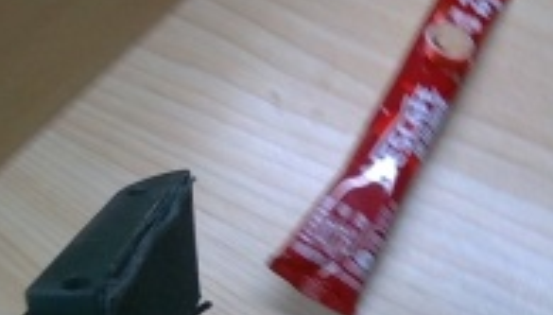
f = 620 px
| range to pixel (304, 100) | 0.208 meters |
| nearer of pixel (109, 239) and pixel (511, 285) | Pixel (109, 239) |
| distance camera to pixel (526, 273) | 0.169 meters |
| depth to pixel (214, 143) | 0.201 meters |
